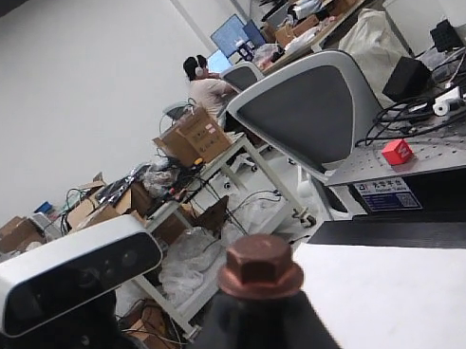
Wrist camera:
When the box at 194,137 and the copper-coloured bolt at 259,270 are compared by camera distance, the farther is the box.
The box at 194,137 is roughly 0.29 m across.
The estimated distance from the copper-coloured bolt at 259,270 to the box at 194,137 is 2.30 m.
